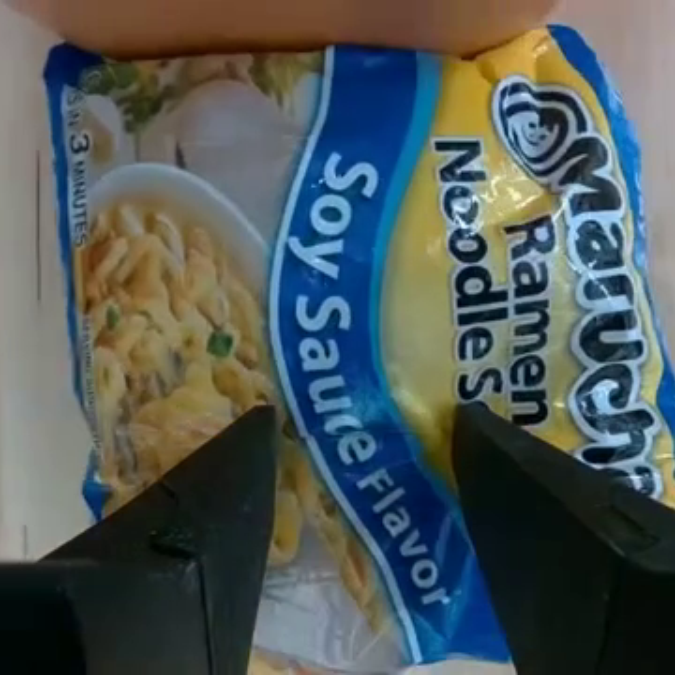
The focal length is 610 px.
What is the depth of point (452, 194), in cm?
9.9
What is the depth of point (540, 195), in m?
0.100
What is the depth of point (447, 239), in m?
0.098
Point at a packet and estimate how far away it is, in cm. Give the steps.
Pixel: (353, 233)
Endpoints: (74, 372), (655, 319)
Apparent span = √((655 - 74)² + (372 - 319)²) = 583 px
Physical span ≈ 9.9 cm
Depth = focal length · physical span / apparent span = 610 · 9.9 / 583 = 10.4 cm
